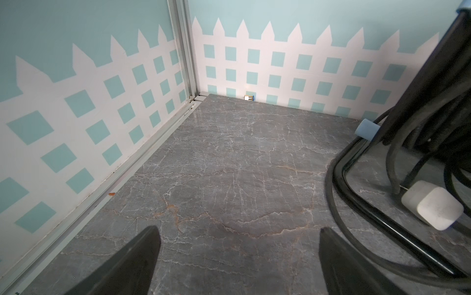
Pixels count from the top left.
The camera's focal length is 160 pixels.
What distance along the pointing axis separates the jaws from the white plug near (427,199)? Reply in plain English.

The gripper's remaining advance to be level with the white plug near (427,199) is 0.076 metres.

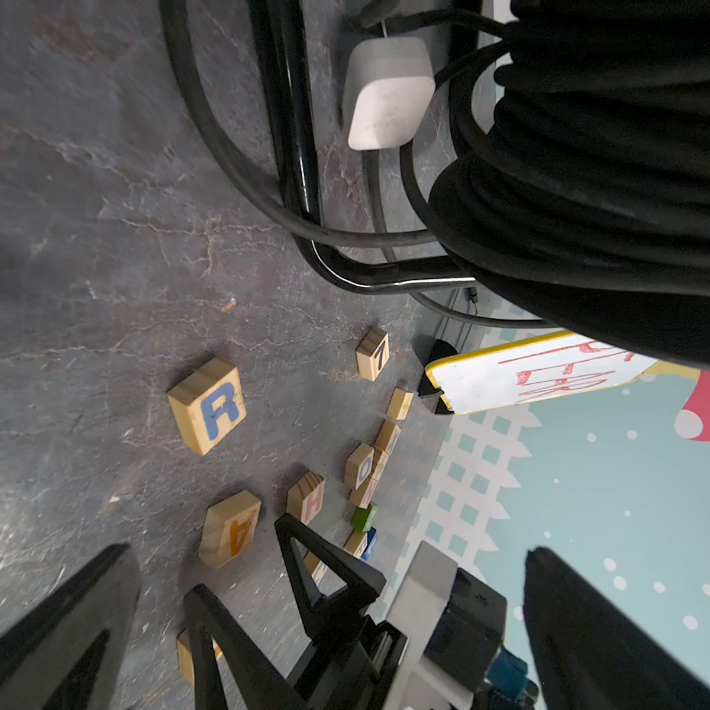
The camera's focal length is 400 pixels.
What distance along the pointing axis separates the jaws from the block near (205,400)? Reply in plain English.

The gripper's remaining advance to be level with the block near (205,400) is 0.079 metres.

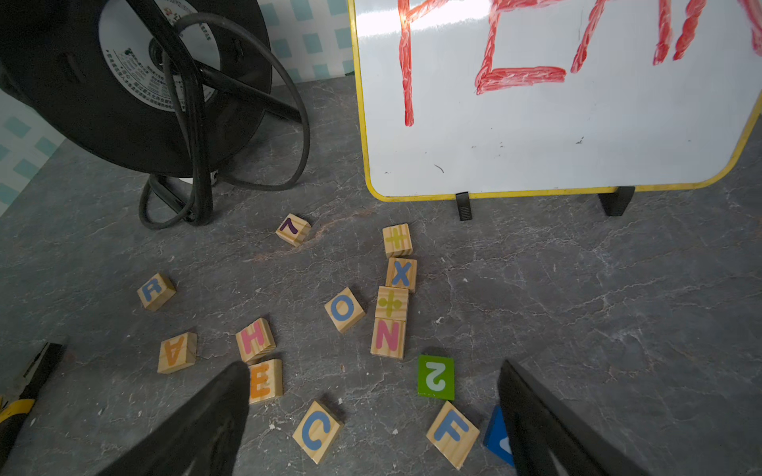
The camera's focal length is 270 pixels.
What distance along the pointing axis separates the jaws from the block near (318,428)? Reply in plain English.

The gripper's remaining advance to be level with the block near (318,428) is 0.067 metres.

